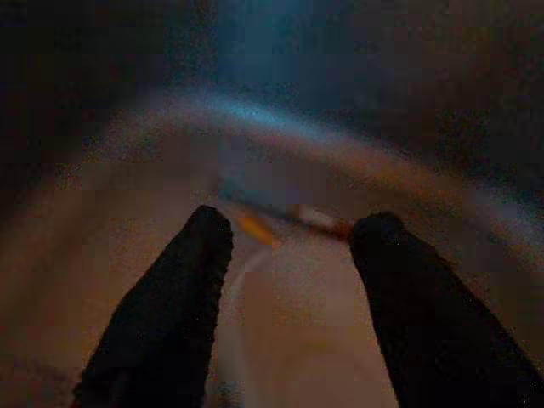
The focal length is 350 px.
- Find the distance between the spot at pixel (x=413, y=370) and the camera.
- Roughly 6.8 cm from the viewpoint.
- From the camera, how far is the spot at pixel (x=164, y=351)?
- It's roughly 5.6 cm from the lens.
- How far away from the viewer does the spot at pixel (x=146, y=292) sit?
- 6.6 cm from the camera.
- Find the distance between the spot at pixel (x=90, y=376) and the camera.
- The depth is 5.6 cm.
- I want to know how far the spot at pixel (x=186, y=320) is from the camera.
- Around 6.2 cm.
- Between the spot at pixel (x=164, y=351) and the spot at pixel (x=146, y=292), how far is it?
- It's about 1.3 cm.
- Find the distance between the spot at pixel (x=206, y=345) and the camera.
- Depth: 7.2 cm.
